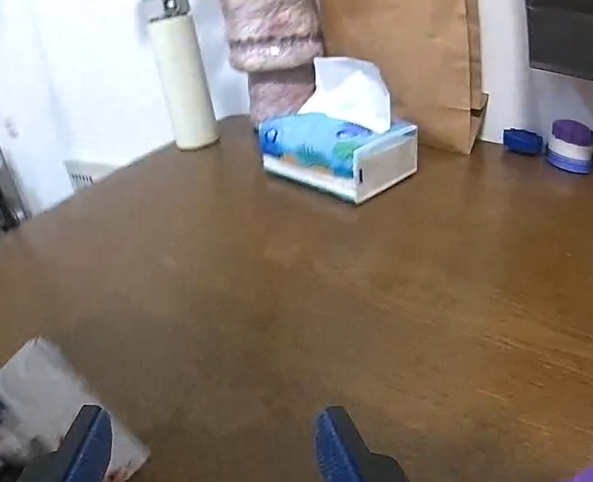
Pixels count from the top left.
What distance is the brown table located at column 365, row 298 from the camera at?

28.6cm

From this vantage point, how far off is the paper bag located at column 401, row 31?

47.8cm

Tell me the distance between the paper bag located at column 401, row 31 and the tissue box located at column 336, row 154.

21.7cm

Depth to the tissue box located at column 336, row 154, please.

38.8cm

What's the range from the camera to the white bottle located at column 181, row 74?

55.0cm

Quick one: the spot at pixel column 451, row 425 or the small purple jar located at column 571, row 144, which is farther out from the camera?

The small purple jar located at column 571, row 144

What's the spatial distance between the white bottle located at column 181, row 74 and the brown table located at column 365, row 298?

41.7cm

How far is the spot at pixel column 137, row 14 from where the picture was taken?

77.2cm

